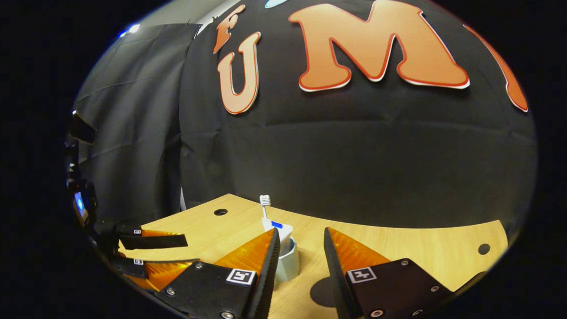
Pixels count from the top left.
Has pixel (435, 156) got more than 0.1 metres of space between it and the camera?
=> Yes
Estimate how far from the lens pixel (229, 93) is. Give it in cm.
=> Approximately 50.2 centimetres
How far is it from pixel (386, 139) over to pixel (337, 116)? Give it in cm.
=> Approximately 11.0 centimetres
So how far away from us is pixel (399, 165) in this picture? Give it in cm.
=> Approximately 24.9 centimetres
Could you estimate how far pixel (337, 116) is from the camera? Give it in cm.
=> Approximately 29.8 centimetres
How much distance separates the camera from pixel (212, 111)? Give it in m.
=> Approximately 0.614 metres
